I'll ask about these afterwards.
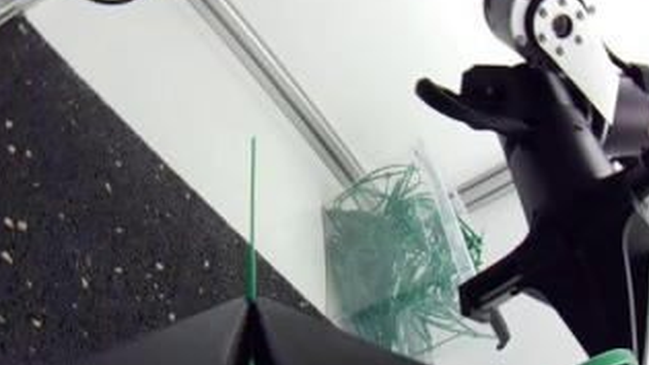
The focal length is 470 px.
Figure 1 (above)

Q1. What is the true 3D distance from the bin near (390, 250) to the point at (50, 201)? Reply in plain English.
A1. My estimate is 38.3 centimetres.

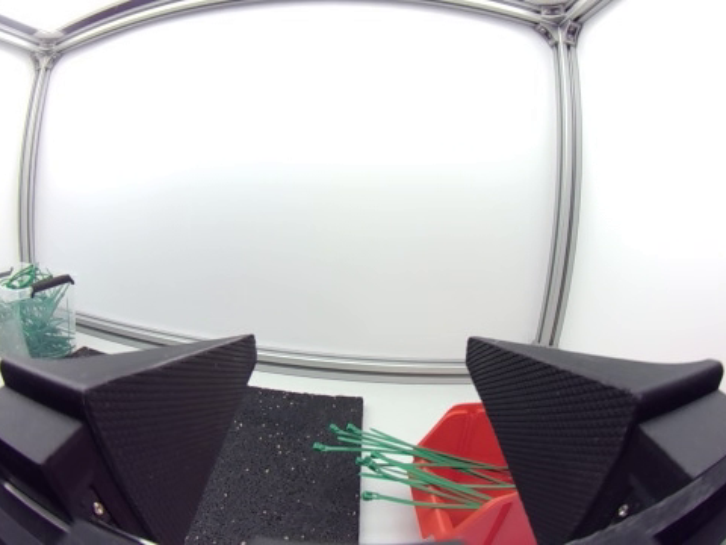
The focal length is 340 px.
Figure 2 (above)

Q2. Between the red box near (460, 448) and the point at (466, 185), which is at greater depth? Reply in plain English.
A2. I'd go with the point at (466, 185).

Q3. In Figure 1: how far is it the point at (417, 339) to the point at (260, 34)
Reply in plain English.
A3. I'd say 49.0 centimetres.

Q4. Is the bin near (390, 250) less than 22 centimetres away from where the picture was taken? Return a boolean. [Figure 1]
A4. false

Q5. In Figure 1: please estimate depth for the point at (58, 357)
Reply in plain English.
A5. The depth is 19.5 centimetres.

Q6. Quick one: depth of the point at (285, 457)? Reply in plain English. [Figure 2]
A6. 38.3 centimetres.

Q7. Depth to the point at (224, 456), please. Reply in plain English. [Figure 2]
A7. It's roughly 36.6 centimetres from the lens.

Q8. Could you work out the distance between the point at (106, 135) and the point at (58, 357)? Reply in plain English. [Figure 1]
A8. That's roughly 17.1 centimetres.

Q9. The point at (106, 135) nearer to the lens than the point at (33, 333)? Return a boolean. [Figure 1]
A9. false

